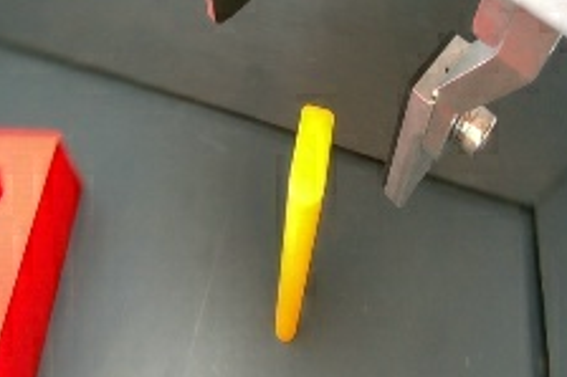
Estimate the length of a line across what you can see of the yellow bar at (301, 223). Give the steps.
Actual span ≈ 1.2 cm
Edges: (286, 222), (314, 225)
Span in pixels = √((314 − 286)² + (225 − 222)²) = 28 px
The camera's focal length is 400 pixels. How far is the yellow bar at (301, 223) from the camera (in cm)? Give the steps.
Depth = focal length × actual span / span in pixels = 400 × 1.2 / 28 = 17.1 cm
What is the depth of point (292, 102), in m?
0.353
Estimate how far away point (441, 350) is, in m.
0.287
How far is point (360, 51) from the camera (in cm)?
33.6
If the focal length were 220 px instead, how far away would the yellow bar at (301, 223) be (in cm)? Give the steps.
Depth = focal length × actual span / span in pixels = 220 × 1.2 / 28 = 9.4 cm
